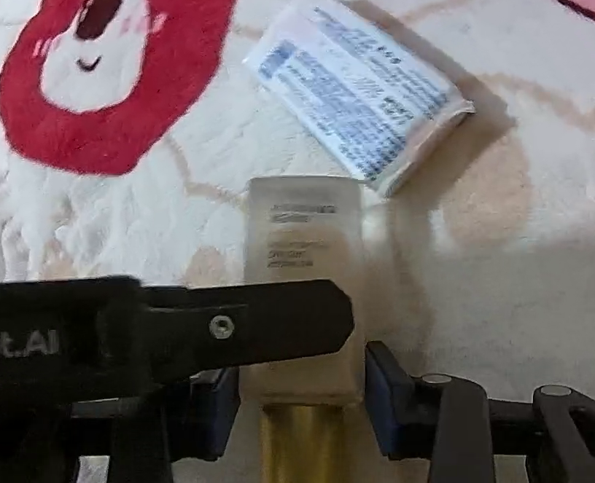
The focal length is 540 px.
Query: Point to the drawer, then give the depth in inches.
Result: Not in frame.
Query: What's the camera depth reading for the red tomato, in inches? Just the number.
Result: Can't see any red tomato.
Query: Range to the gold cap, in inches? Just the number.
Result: 5.0
